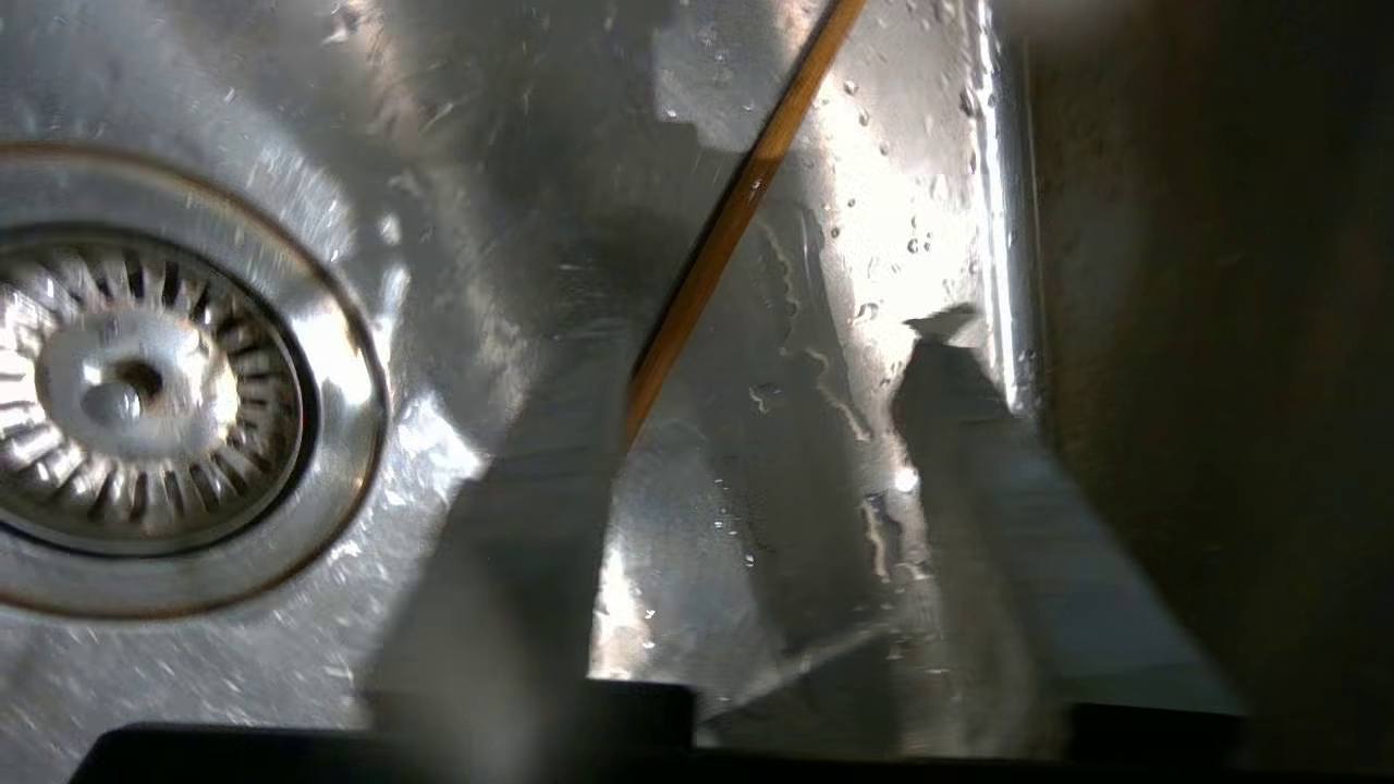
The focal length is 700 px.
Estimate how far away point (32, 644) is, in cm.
18.2
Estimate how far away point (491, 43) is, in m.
0.170
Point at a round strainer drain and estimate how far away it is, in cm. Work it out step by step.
Location: (153, 404)
Opposite edges: (151, 242), (151, 553)
Size in pixels = 553 - 242 = 311 px
Real size ≈ 8.2 cm
Depth = focal length * real size / size in pixels = 700 * 8.2 / 311 = 18.5 cm
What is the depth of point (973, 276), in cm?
20.7
